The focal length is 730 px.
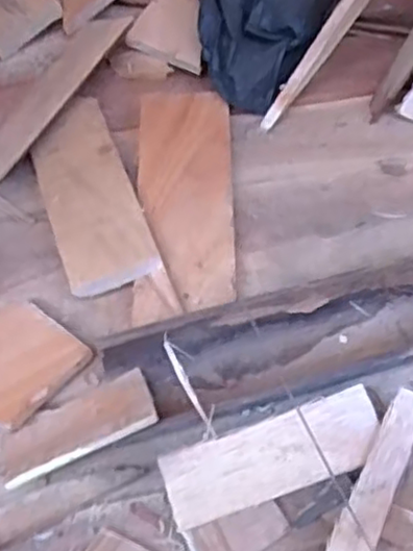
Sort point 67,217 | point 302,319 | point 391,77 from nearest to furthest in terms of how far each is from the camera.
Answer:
point 302,319, point 67,217, point 391,77

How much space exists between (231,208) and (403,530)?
13.39 inches

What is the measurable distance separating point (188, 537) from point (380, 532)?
0.149 meters

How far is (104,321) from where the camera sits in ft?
2.252

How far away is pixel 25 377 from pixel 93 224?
0.163 metres

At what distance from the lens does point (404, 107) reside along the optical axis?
78.6 cm

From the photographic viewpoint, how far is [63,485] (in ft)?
1.902

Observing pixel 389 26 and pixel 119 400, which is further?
pixel 389 26

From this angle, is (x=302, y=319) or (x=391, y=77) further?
(x=391, y=77)

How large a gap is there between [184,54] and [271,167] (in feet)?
0.552

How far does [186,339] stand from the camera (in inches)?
24.51

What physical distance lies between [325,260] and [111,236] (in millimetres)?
208

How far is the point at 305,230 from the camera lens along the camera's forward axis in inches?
29.07

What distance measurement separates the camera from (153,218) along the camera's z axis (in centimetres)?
72.1

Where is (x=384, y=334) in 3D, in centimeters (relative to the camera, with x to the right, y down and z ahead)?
(16.0, 5.4, 64.8)

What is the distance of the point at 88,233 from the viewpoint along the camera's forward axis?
70.9 centimetres

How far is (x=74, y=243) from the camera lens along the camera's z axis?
0.710m

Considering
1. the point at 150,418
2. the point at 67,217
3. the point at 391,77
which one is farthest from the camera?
the point at 391,77

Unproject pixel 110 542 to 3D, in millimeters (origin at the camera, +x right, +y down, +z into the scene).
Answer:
(-75, 208, 565)

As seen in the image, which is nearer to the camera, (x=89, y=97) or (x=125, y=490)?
(x=125, y=490)

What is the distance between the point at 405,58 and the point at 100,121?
0.333 metres

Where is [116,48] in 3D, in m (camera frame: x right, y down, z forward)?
(-0.099, -0.252, 0.839)

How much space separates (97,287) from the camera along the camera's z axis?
677mm
